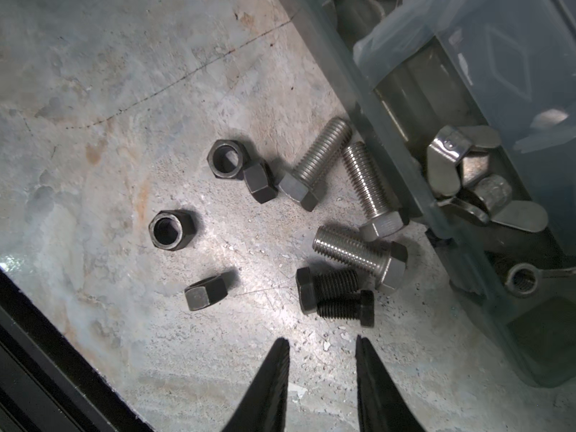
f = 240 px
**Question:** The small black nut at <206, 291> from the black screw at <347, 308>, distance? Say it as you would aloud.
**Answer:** Eight centimetres.

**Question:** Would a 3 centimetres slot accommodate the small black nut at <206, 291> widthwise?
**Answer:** Yes.

